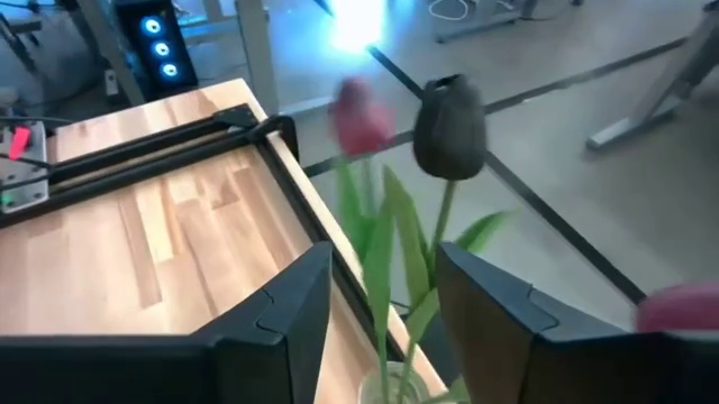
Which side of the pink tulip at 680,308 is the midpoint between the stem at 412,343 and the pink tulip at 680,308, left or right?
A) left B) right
A
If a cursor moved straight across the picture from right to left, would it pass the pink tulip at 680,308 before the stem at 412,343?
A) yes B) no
A
